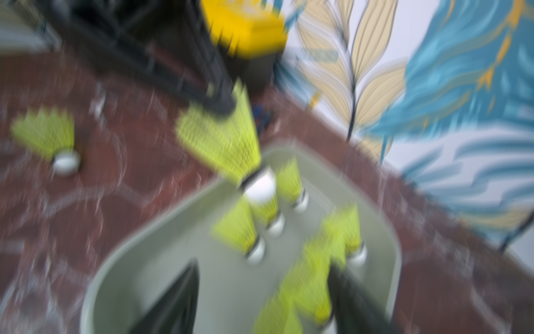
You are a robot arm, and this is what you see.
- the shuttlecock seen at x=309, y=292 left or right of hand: Right
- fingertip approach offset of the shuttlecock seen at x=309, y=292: 7.3 centimeters
